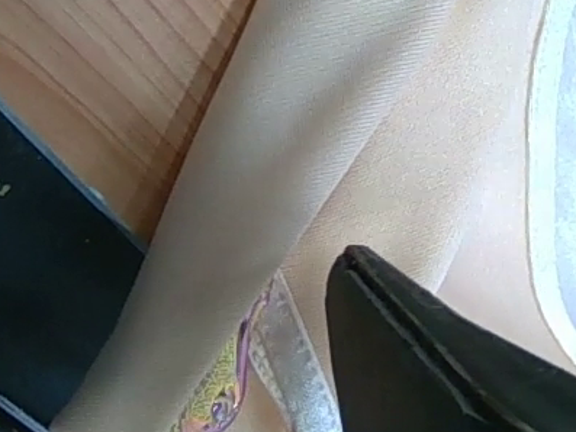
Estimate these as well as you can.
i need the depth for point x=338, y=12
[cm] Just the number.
16.3
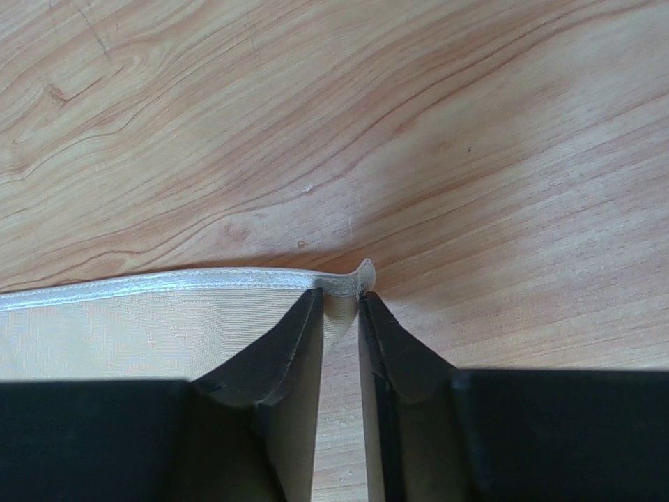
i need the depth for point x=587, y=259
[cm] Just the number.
13.1
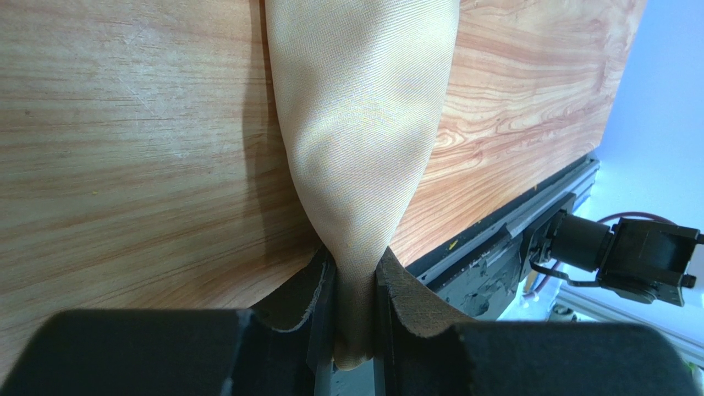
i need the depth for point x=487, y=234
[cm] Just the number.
33.3
